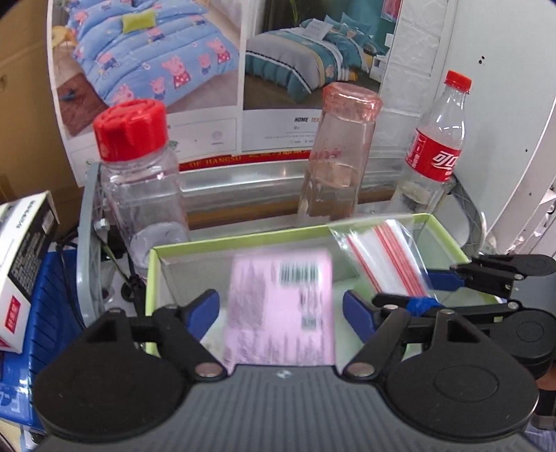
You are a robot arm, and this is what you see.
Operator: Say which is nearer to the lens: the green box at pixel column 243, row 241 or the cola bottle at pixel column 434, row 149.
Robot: the green box
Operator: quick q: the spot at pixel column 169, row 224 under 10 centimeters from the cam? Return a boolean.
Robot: false
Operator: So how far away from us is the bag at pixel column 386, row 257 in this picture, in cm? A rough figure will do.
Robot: 20 centimeters
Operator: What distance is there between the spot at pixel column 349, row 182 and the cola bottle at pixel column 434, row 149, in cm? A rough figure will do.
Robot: 11 centimeters
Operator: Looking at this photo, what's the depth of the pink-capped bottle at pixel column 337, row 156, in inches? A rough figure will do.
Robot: 9 inches
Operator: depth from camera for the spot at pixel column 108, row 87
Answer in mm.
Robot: 176 millimeters
